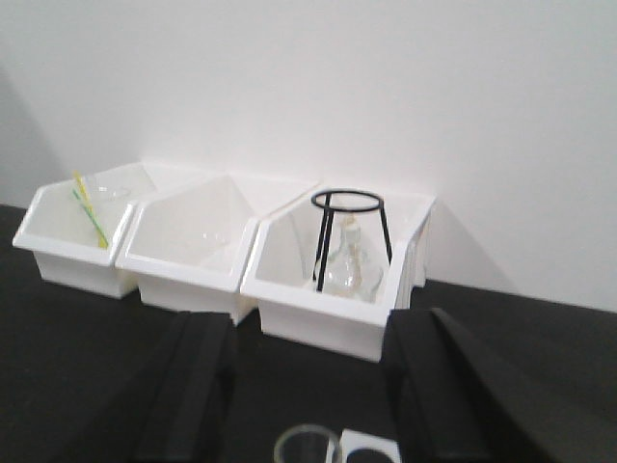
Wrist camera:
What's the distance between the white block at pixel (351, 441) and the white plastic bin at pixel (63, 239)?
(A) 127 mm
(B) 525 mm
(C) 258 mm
B

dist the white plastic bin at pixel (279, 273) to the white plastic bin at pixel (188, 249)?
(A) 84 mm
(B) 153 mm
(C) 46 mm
B

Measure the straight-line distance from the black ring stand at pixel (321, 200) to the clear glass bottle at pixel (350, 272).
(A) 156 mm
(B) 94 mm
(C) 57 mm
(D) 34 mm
B

